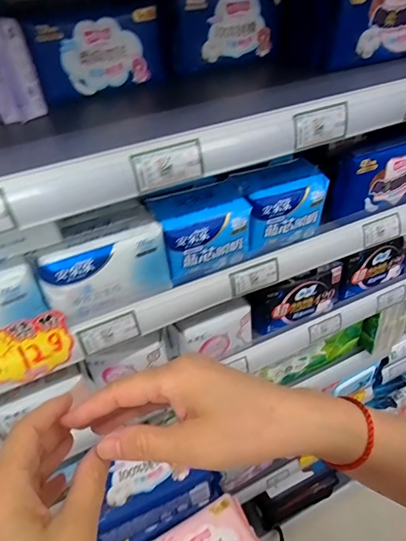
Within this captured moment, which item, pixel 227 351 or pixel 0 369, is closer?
pixel 0 369

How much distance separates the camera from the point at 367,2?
425mm

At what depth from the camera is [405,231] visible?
0.579 metres

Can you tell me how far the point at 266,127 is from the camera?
0.369 m

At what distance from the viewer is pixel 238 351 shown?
0.597 m

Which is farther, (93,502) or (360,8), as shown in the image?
(360,8)

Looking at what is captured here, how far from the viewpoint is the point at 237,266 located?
0.475 m

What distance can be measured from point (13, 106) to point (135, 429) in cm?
34.1

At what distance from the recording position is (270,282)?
503 mm

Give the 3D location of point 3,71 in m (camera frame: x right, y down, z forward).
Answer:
(-0.192, -0.191, 0.377)

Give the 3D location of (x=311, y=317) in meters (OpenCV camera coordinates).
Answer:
(0.174, 0.075, 0.632)

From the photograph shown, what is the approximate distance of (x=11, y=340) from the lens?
0.393m

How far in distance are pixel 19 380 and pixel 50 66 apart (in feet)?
1.092

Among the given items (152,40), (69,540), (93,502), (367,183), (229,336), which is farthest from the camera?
(229,336)

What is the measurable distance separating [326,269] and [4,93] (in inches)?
18.21

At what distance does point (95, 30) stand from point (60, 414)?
0.379 meters

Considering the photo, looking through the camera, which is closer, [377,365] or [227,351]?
[227,351]

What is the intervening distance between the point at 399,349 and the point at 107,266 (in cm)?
80.4

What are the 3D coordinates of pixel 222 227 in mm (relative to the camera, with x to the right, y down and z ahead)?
(21, -46, 419)

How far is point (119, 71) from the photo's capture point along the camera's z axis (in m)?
0.445

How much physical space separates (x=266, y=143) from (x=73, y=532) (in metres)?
0.335

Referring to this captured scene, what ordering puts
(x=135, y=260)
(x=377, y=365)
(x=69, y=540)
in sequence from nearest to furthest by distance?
(x=69, y=540), (x=135, y=260), (x=377, y=365)

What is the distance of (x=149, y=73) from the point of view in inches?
18.17
